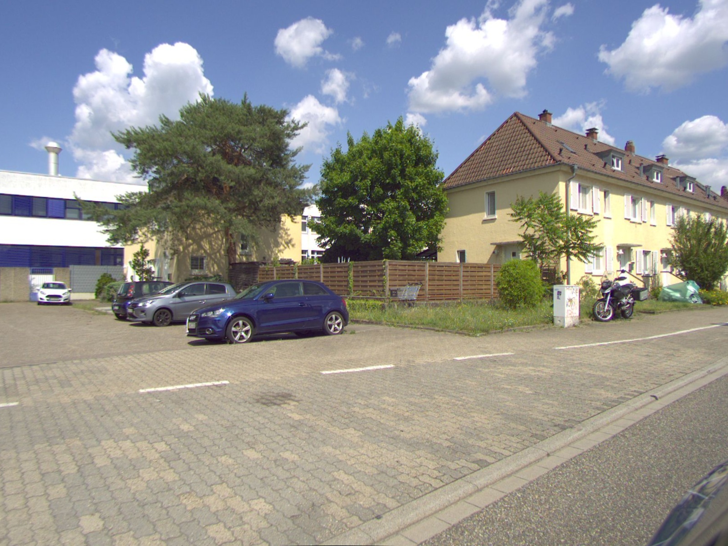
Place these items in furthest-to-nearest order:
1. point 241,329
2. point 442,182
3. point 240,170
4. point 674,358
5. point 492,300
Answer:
point 442,182
point 240,170
point 492,300
point 241,329
point 674,358

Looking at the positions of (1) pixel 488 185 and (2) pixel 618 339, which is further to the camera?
(1) pixel 488 185

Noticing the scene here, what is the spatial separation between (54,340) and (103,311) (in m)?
11.8

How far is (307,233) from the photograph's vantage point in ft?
180

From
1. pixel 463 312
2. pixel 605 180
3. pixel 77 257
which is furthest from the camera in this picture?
pixel 77 257

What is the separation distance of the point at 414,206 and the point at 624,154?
12.8 m

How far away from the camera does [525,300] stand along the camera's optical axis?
15043mm

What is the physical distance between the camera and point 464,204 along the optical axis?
84.7ft

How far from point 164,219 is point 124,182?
953 inches

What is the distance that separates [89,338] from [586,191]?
22.2m

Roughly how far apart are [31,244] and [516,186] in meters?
37.3

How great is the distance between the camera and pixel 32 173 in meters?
35.8

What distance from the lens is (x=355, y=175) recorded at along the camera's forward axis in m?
24.7

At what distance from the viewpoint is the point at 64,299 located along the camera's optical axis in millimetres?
27318

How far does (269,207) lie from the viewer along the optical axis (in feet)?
71.1

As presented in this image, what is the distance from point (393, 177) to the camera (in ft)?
79.3

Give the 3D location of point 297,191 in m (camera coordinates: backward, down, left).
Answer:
(-21.18, -3.69, 3.14)

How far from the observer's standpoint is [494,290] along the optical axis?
1854 centimetres

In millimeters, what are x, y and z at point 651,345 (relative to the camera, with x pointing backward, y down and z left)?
(-9490, 1399, -5812)

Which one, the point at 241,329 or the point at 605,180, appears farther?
the point at 605,180

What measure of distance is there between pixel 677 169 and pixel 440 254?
2352cm

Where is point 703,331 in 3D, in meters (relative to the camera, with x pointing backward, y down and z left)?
(-11.83, 1.39, -8.48)

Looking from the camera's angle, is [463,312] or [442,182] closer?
[463,312]
